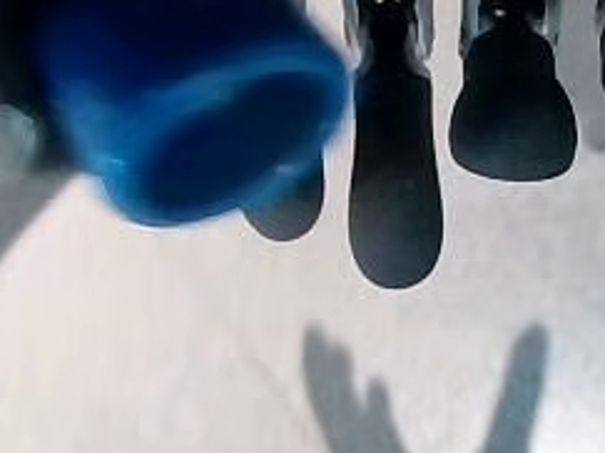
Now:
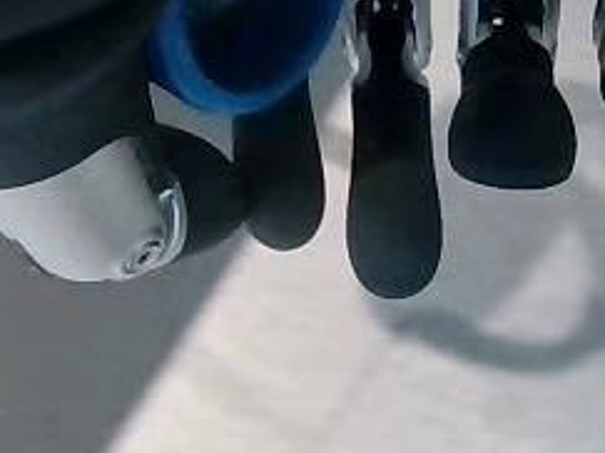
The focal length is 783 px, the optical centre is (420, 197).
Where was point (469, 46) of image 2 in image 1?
on the gripper
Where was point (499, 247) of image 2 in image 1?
out of view
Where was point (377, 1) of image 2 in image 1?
on the gripper
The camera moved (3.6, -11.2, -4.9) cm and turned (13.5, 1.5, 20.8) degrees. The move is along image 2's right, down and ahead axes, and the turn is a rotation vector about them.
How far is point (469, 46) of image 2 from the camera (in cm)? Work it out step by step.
Same point in image 1: it moves with the camera, so can't triangulate
Depth ≈ 13.1 cm
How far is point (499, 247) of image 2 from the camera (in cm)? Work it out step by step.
Same point in image 1: out of view, so can't triangulate
Depth ≈ 48.8 cm
